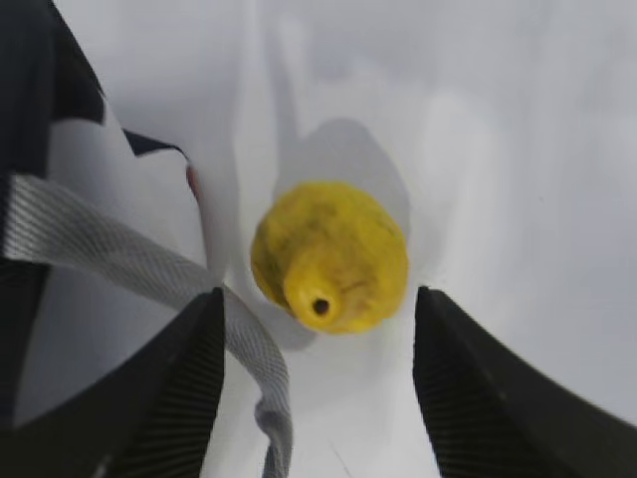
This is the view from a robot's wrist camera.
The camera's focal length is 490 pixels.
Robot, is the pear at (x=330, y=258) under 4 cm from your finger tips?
no
